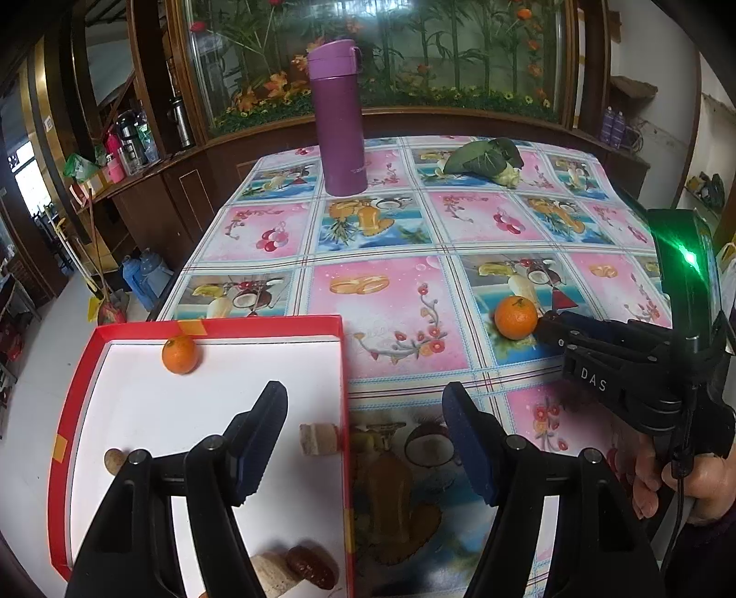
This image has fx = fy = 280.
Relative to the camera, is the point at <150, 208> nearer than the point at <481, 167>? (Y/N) N.
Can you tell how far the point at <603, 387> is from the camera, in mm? 100
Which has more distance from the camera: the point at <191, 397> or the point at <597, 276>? point at <597, 276>
